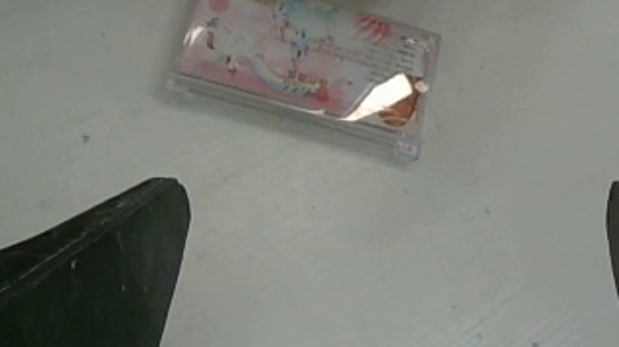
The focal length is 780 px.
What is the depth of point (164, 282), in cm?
14.0
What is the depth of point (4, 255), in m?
0.10
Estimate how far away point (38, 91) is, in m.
0.32
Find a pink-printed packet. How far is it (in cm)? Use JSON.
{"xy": [267, 44], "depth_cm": 34.3}
